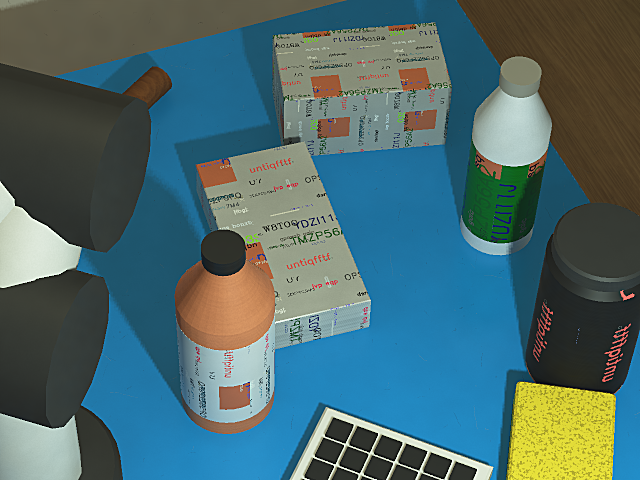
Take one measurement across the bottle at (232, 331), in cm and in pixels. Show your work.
Real size ~ 6.7 cm
Edge pixels: (177, 331), (274, 331)
Size in the image = 274 - 177 = 97 px
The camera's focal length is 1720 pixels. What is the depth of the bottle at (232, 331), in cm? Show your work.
Depth = focal length * real size / size in the image = 1720 * 6.7 / 97 = 118.8 cm
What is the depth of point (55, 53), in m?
1.782
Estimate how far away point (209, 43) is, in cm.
152.2
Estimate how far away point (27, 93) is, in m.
1.032
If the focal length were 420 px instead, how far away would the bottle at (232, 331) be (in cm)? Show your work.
Depth = focal length * real size / size in the image = 420 * 6.7 / 97 = 29.0 cm
